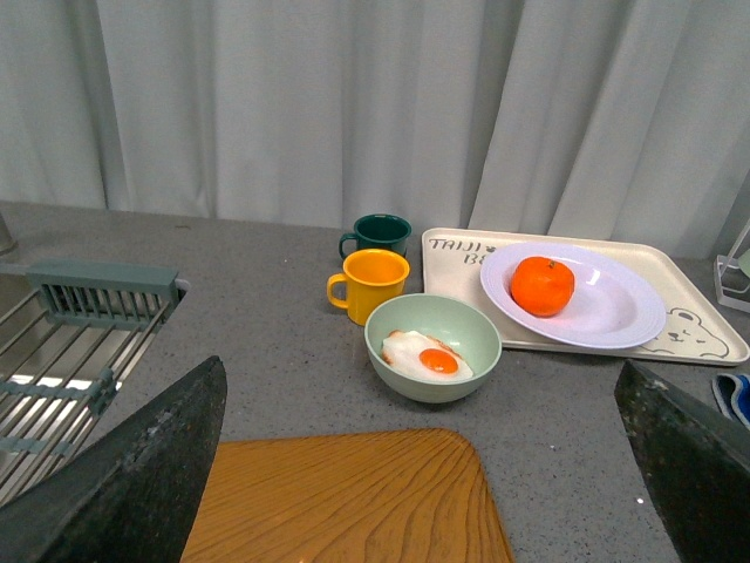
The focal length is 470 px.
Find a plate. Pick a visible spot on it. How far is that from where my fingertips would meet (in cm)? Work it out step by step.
Where the fingertips would meet: at (421, 373), depth ≈ 10.2 cm
Plate: at (615, 311), depth ≈ 61.1 cm
Forward = object depth − fingertip depth = 61.1 − 10.2 = 50.9 cm
Right of the fingertips ≈ 30.7 cm
Down from the fingertips ≈ 1.2 cm
Total distance = √(forward² + right² + down²) = √(50.9² + 30.7² + 1.2²) = 59.5 cm
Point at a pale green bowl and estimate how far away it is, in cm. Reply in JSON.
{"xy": [449, 319], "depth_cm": 51.6}
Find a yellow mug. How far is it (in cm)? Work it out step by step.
Location: (376, 272)
Opposite edges: (345, 309), (394, 252)
Size in the image = √((394 − 345)² + (309 − 252)²) = 75 px
Actual size ≈ 9.1 cm
Depth = focal length × actual size ÷ size in the image = 470 × 9.1 ÷ 75 = 57.0 cm
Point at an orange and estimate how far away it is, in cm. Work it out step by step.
Location: (543, 284)
Opposite edges: (514, 272), (569, 299)
Size in the image = √((569 − 514)² + (299 − 272)²) = 61 px
Actual size ≈ 7.2 cm
Depth = focal length × actual size ÷ size in the image = 470 × 7.2 ÷ 61 = 55.5 cm
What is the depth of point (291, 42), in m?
0.618
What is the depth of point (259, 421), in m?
0.431
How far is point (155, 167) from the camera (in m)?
0.733
